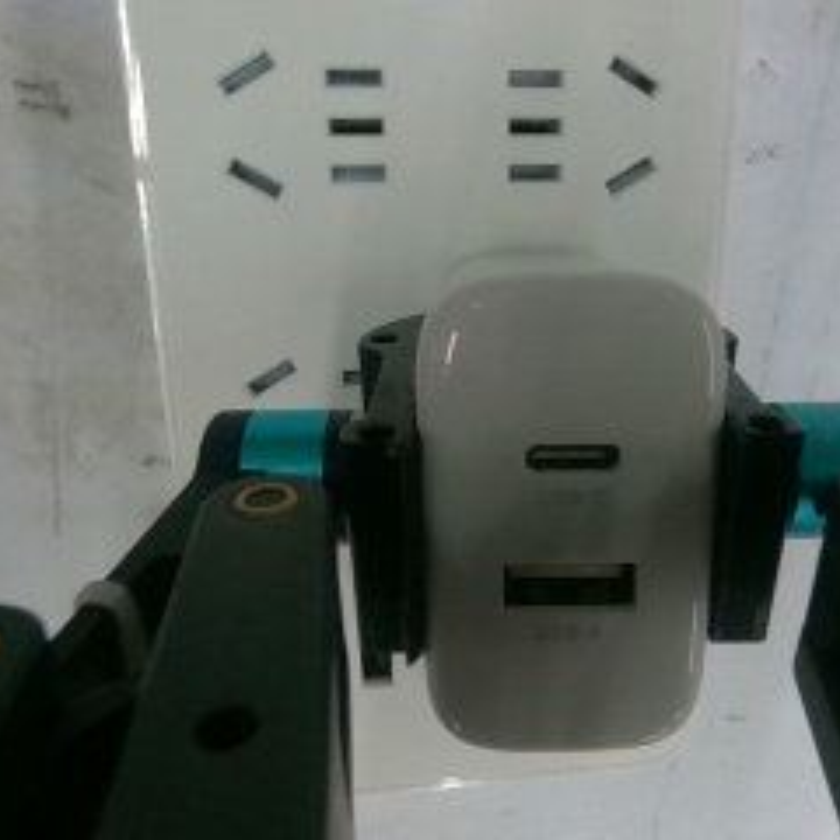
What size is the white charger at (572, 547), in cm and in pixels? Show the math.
True size ~ 6.1 cm
Opposite edges: (572, 260), (572, 747)
Size in the image = 747 - 260 = 487 px
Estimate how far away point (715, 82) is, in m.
0.109
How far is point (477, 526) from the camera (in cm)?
9.0
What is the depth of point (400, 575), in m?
0.089
